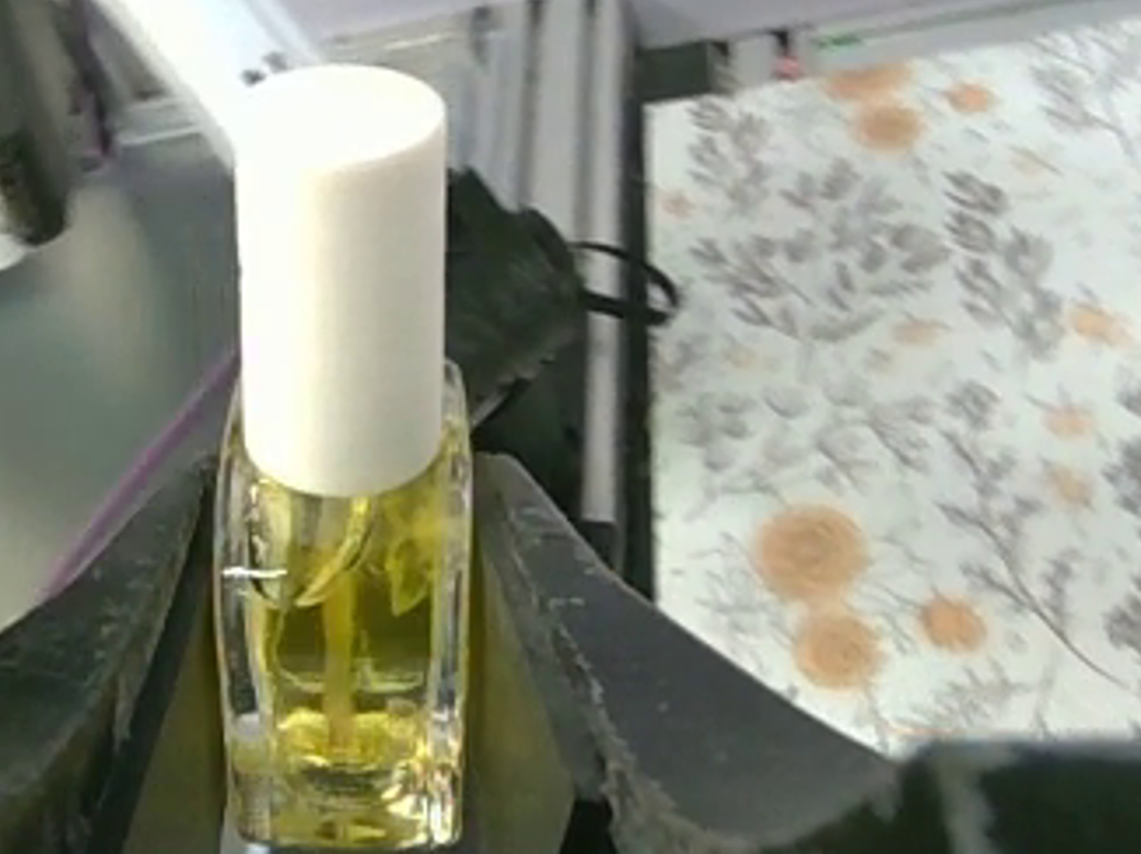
[request] Considering true physical size, which is larger: the bottle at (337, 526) or the white cap at (337, 124)?
[reply] bottle
[request] In screen terms, is the white cap at (337, 124) up or down from the bottle?
[reply] up
[request] Horizontally speaking, does the bottle need to move left or right to be in the middle of the image?
[reply] right
